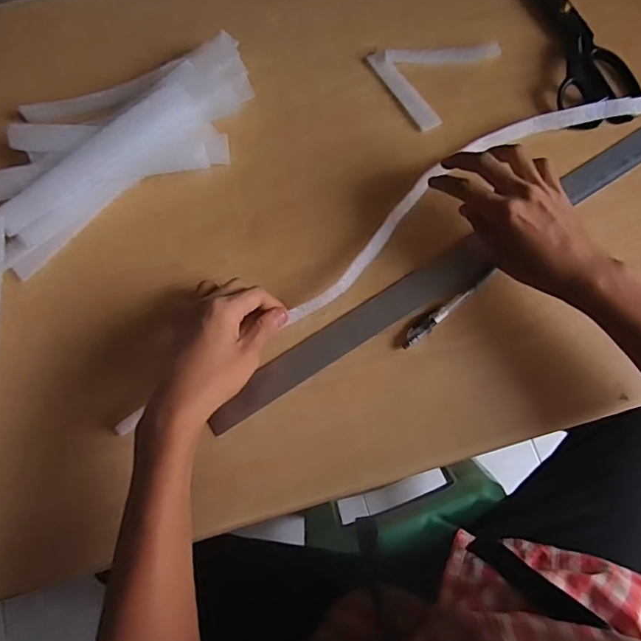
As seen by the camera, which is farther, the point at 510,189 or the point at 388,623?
the point at 388,623

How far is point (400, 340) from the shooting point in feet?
1.429

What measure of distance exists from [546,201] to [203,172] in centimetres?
30.6

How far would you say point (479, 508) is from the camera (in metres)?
0.616

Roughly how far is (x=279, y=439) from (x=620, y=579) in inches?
13.39

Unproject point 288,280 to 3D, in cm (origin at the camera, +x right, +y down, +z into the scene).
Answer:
(-2.8, -3.7, 47.1)

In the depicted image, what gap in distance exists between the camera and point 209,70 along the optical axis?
480 mm

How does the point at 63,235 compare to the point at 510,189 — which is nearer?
the point at 510,189

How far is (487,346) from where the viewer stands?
0.428m

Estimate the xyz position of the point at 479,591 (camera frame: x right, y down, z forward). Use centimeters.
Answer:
(14.9, 25.0, 45.9)

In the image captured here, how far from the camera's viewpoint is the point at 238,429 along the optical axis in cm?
43.6

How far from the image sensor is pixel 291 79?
49.5cm

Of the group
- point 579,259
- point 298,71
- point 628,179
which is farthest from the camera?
point 298,71

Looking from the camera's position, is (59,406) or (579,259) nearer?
(579,259)

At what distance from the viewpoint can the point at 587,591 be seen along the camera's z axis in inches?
17.11

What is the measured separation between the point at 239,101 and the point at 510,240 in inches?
11.31

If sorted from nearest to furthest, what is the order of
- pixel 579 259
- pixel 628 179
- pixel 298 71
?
pixel 579 259 → pixel 628 179 → pixel 298 71

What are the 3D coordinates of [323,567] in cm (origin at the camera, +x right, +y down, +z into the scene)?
(0.6, 29.2, 60.4)

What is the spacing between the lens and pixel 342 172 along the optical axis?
487mm

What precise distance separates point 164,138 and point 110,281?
140 mm

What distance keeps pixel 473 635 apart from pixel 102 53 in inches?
24.35

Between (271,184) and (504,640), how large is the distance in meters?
0.414

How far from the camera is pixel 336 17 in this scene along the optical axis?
0.521 metres
